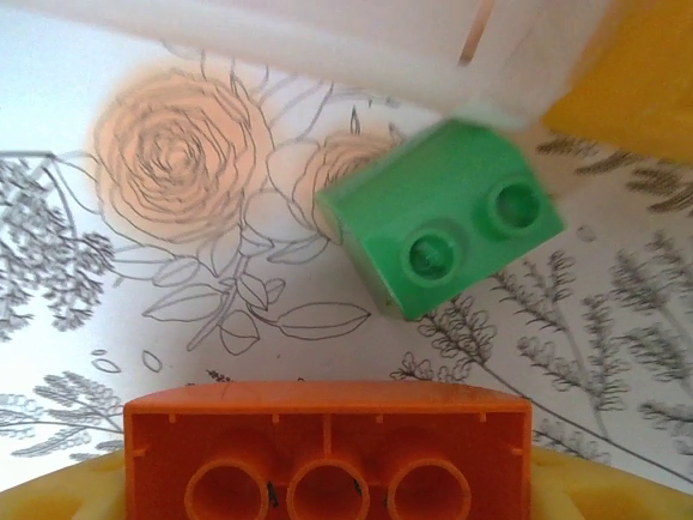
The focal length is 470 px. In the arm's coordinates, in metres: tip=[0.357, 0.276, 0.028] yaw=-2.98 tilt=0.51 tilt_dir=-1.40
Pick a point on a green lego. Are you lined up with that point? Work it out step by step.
Green lego: at (444, 210)
Where the gripper would land: (325, 465)
Error right in the picture ~ 0.020 m
Error up in the picture ~ 0.046 m
Picture right, in the arm's axes = (cos(yaw), sin(yaw)) = (cos(-2.98), sin(-2.98)) = (-0.987, -0.161)
Picture up, in the arm's axes = (-sin(yaw), cos(yaw)) = (0.161, -0.987)
Move = error right * picture right + error up * picture up = 0.020 * (-0.987, -0.161) + 0.046 * (0.161, -0.987) = (-0.012, -0.049) m
Goal = tip + move = (0.357, 0.276) + (-0.012, -0.049) = (0.345, 0.227) m
Length of the move = sqrt((-0.012)**2 + (-0.049)**2) = 0.050 m
Lined up (within 0.02 m)? 0.050 >= 0.02, so no
